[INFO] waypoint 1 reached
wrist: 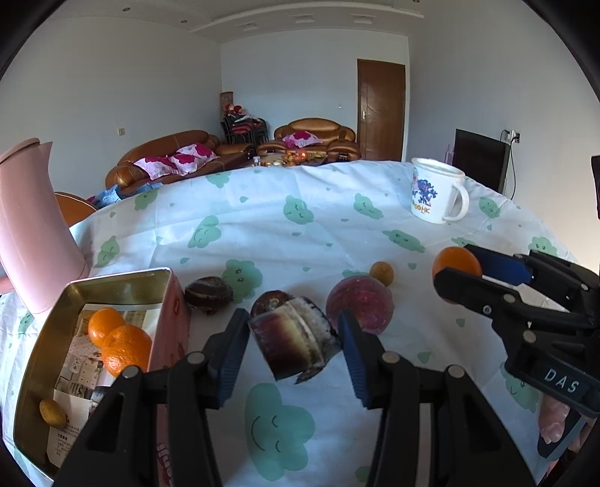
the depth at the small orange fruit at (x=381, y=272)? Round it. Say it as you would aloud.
Twenty-one centimetres
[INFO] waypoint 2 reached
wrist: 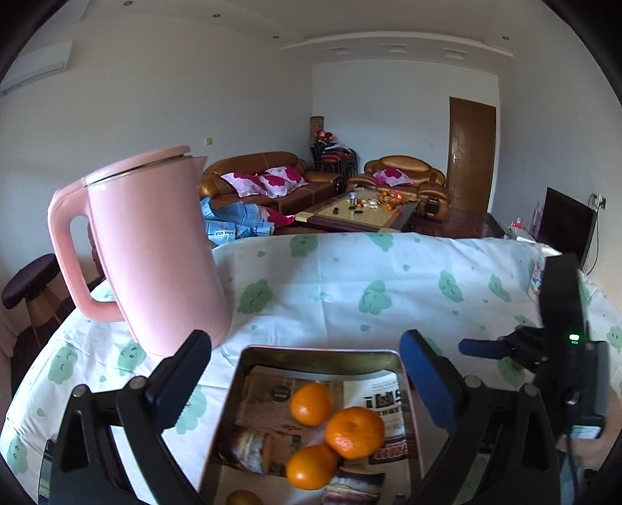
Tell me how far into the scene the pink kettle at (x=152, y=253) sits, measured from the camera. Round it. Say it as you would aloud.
Nineteen centimetres
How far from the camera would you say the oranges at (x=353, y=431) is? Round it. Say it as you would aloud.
Fourteen centimetres
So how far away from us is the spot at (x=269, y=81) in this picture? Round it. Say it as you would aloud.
Two hundred eighty-six centimetres
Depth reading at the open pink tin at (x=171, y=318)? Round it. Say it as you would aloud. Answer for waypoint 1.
Fifteen centimetres
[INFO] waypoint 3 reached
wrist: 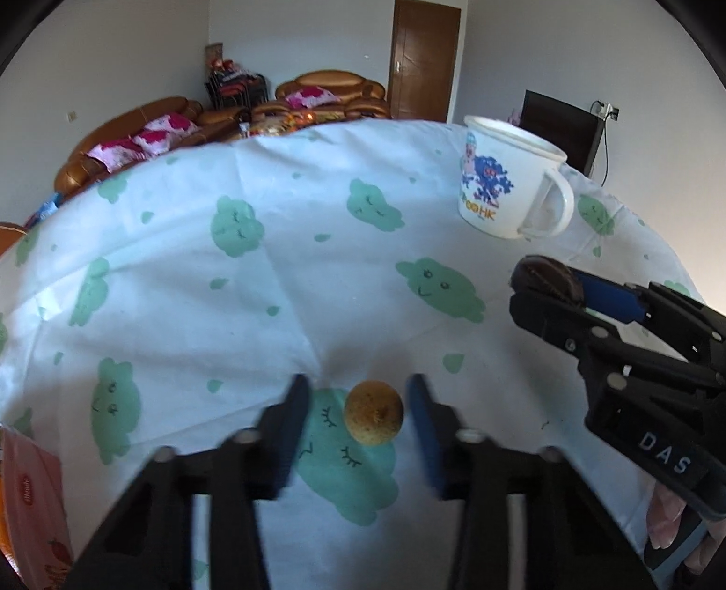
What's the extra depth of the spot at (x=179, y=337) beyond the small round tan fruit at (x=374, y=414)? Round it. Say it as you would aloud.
Four centimetres
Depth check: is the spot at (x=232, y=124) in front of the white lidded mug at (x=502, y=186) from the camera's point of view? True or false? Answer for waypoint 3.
False
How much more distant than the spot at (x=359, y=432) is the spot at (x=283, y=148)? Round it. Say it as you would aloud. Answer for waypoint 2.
Three hundred forty centimetres
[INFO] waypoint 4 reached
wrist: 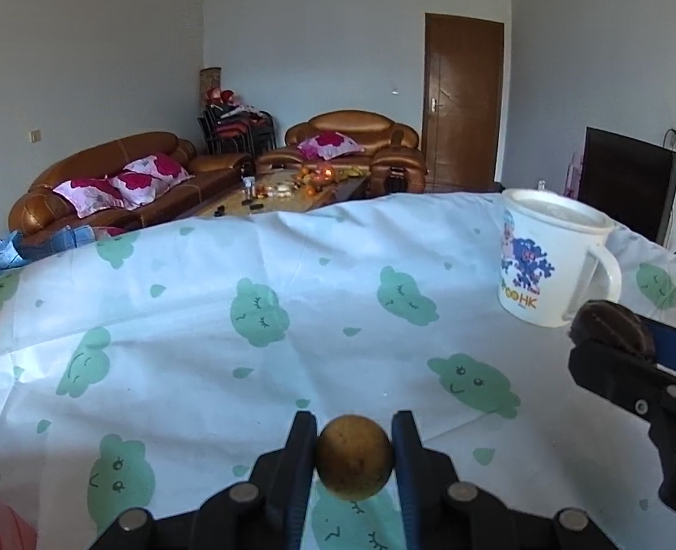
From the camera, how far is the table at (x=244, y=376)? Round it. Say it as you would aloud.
Twenty-two centimetres
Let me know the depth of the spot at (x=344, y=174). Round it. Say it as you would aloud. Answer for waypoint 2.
Three hundred seventy-nine centimetres
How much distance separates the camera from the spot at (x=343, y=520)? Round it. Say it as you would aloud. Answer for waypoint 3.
Nine centimetres
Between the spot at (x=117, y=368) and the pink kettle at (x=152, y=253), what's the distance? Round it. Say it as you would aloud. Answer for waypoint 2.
Seventeen centimetres
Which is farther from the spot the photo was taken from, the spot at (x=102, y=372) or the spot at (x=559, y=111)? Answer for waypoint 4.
The spot at (x=559, y=111)
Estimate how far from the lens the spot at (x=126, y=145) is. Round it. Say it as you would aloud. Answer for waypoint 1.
One hundred ninety-seven centimetres
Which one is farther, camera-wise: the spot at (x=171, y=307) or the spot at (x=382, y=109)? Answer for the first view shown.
The spot at (x=382, y=109)
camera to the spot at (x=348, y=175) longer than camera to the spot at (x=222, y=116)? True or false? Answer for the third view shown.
False
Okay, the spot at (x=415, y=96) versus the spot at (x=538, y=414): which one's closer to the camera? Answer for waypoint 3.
The spot at (x=538, y=414)
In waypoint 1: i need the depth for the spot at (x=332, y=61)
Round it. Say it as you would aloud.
Two hundred ninety-three centimetres
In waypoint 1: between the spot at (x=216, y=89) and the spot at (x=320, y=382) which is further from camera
The spot at (x=216, y=89)
